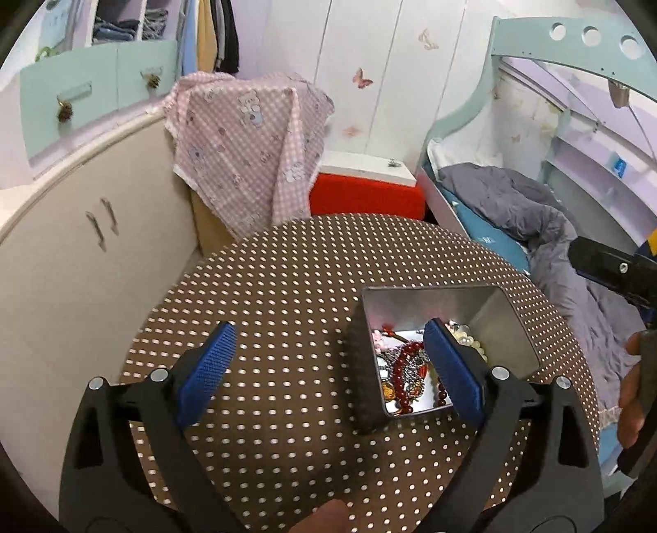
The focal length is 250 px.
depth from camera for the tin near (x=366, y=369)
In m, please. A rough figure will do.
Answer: 0.15 meters.
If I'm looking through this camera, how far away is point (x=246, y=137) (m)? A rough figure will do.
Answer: 0.78 meters.
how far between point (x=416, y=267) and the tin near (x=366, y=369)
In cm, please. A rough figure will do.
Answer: 18 centimeters.
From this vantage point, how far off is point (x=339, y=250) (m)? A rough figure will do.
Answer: 0.31 meters.
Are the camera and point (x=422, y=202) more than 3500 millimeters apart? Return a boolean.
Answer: False
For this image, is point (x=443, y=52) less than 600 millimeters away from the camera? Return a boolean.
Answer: False
